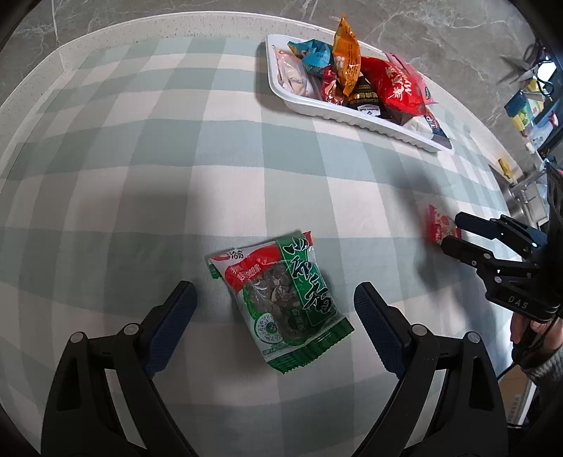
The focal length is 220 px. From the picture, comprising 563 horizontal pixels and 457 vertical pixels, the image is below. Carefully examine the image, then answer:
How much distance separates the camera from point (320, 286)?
0.122 meters

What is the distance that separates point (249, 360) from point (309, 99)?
0.676ft

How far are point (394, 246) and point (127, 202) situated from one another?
0.212 metres

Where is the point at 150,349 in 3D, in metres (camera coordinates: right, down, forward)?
(-0.045, 0.045, 0.061)

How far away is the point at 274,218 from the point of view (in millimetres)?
149

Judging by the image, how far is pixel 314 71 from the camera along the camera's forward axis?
0.216 m

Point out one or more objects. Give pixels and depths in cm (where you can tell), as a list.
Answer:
- tray [350,113]: 18.1 cm
- fruit-print packet [438,225]: 17.3 cm
- cluttered shelf [535,98]

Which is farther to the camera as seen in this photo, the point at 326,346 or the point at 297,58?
the point at 297,58

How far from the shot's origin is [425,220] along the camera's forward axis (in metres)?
0.187

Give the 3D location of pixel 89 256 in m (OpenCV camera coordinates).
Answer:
(-0.125, 0.021, 0.106)

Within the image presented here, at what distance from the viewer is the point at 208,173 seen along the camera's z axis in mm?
150

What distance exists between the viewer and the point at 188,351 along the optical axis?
4.05 inches

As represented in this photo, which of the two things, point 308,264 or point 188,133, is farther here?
point 188,133

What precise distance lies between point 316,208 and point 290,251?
48mm

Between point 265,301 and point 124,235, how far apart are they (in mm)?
101

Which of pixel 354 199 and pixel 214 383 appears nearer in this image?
pixel 214 383

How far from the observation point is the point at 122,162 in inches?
5.38

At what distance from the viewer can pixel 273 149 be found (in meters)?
0.172
